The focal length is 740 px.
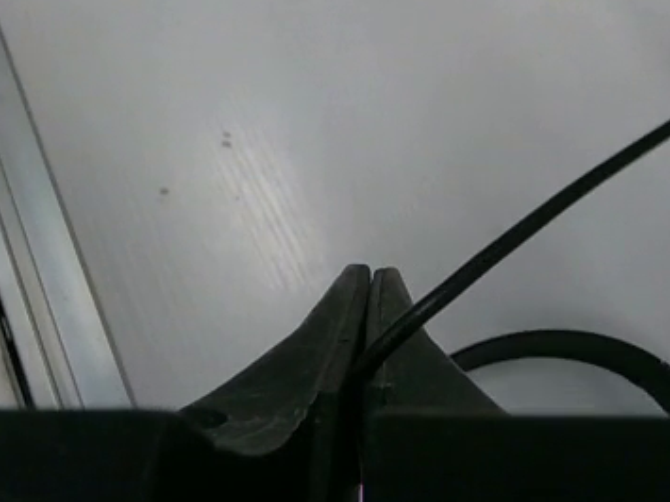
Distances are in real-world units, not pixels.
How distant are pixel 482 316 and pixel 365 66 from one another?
147 mm

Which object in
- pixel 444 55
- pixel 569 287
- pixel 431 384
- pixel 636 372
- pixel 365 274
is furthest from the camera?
pixel 444 55

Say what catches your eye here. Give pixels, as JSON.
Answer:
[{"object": "cable", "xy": [631, 153]}]

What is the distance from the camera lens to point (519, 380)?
33.8 centimetres

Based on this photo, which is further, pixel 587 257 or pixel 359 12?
pixel 359 12

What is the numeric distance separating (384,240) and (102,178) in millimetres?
140

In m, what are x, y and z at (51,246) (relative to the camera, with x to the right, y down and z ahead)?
(-0.131, -0.003, 0.357)

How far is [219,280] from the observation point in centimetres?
35.3

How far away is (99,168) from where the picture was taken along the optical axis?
370mm

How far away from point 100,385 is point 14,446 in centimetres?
31.8

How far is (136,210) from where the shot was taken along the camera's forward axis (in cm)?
36.3

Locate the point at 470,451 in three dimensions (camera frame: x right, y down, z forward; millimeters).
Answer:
(6, 9, 33)

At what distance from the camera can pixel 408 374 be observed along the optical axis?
91 millimetres

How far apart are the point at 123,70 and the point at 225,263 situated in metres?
0.119

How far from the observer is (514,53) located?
1.307ft

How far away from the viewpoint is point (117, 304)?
0.348m

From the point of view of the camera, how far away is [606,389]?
338 millimetres

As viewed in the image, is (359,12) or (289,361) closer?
(289,361)
